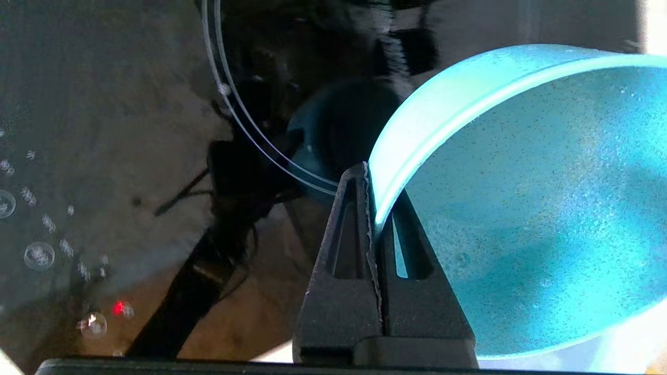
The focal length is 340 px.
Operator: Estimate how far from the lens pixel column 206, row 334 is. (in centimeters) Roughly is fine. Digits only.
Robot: 21
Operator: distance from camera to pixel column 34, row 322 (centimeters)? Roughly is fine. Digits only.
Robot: 19
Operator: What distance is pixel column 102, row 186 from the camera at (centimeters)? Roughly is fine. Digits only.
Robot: 18
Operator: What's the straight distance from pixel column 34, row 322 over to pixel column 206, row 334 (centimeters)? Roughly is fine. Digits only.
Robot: 9
